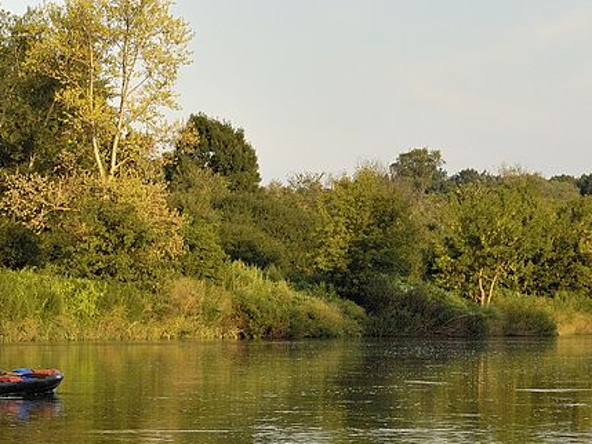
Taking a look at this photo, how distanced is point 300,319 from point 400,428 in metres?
41.1

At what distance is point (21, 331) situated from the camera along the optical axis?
5856 centimetres

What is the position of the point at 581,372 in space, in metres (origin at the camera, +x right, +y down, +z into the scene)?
(8.77, 4.65, 44.88)

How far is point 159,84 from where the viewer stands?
222ft

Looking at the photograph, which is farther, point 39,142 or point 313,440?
point 39,142

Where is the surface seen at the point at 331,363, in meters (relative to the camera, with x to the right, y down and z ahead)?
(1.19, 4.68, 48.12)

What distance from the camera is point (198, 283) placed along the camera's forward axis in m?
64.8

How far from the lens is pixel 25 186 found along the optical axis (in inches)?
2574

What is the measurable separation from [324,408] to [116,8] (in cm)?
3937

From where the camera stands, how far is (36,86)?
77731 mm

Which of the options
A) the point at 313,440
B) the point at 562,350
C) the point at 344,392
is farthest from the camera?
the point at 562,350

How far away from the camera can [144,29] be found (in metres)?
66.8

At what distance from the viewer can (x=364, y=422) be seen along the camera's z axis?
92.0ft

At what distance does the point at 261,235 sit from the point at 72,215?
16884 mm

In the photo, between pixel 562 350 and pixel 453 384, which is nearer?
pixel 453 384

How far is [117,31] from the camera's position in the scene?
6705 centimetres

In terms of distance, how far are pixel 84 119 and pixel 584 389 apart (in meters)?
34.3

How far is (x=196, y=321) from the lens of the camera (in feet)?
214

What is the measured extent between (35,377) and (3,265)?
35.3 m

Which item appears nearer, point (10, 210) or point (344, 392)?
point (344, 392)

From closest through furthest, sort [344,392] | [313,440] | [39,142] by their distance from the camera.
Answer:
[313,440], [344,392], [39,142]

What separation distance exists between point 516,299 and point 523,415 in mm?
49980

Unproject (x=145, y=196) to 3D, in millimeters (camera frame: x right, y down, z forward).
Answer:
(-6649, -1129, 64101)
